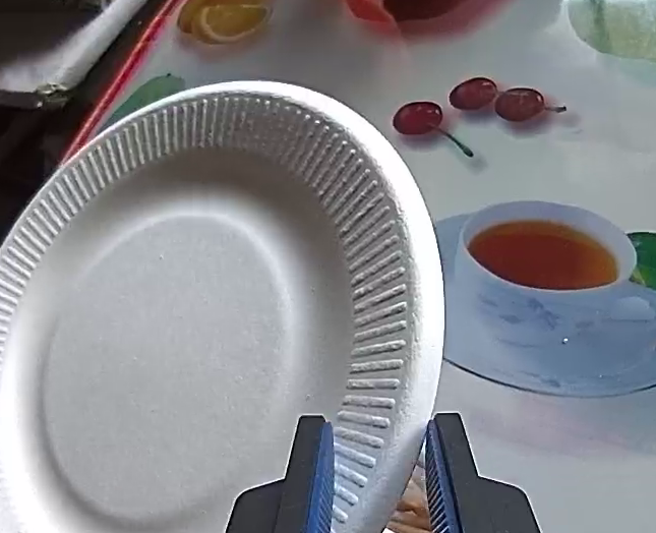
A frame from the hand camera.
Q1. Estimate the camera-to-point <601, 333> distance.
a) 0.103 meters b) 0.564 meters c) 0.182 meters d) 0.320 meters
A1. c

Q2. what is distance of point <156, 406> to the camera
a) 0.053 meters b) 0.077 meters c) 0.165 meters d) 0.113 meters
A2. c

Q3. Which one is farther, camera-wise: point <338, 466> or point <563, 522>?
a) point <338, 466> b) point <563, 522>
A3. b

